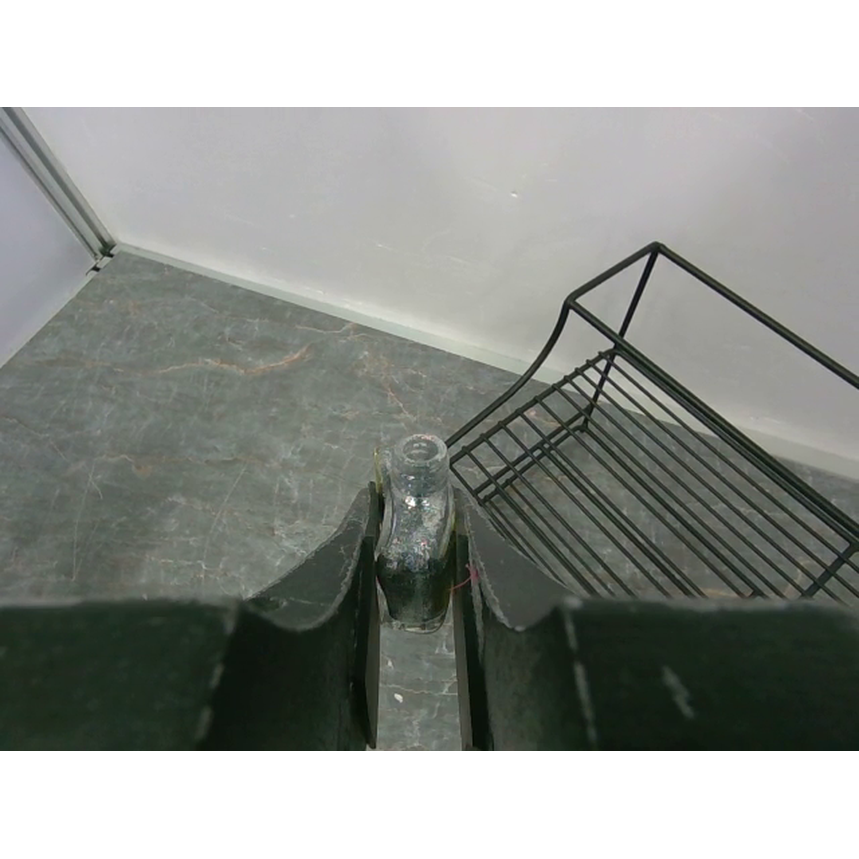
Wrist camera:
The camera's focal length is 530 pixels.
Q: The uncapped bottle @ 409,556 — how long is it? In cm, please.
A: 4.4 cm.
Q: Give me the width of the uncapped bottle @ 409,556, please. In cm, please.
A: 1.6 cm.
